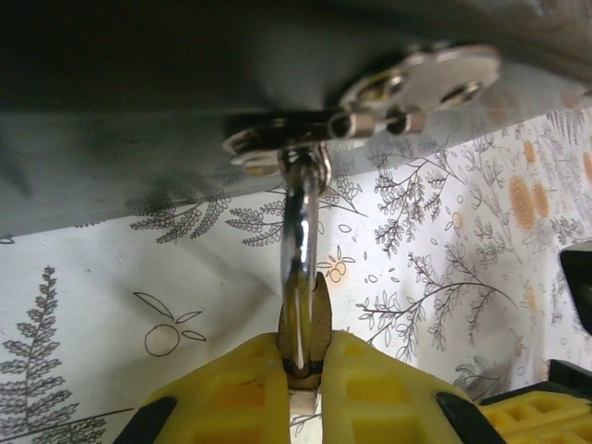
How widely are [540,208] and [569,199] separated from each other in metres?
0.080

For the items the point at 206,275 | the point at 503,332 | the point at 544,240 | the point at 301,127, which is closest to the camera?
the point at 301,127

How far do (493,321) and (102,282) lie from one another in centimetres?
19.6

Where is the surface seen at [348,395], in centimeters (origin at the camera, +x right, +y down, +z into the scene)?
(1.0, 3.4, 7.0)

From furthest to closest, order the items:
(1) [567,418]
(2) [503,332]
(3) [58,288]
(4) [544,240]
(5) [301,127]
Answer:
(4) [544,240], (2) [503,332], (1) [567,418], (3) [58,288], (5) [301,127]

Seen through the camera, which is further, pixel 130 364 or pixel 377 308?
pixel 377 308

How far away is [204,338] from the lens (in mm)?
98

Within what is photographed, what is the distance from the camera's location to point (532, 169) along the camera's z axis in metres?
0.281

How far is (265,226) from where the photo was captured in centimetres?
11.6

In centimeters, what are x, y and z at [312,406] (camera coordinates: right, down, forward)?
(0.3, 4.5, 8.8)

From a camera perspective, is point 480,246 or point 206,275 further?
point 480,246

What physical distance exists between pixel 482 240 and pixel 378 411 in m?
0.176

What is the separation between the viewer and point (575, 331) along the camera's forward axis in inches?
10.92

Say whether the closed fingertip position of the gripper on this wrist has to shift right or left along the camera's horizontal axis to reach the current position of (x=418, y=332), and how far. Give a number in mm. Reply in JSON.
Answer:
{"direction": "right", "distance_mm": 50}

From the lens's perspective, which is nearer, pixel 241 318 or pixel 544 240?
pixel 241 318

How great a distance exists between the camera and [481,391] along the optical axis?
7.03 inches

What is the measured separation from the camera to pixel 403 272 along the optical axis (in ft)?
0.512

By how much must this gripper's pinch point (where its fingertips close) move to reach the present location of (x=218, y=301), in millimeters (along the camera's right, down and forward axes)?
(-25, -12, 8)

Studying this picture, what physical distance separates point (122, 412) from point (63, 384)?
1.5cm

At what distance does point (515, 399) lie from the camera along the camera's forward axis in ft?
0.496

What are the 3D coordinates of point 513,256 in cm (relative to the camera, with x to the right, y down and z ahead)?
(13.8, 2.2, 23.0)

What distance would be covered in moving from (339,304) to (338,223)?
3.0 cm

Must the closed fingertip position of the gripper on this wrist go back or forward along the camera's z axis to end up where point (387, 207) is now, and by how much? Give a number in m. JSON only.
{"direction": "forward", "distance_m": 0.063}

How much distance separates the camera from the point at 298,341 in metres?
0.077

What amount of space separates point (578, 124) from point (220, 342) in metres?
0.471

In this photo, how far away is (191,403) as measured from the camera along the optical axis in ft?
0.205

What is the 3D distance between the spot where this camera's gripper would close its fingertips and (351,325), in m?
0.042
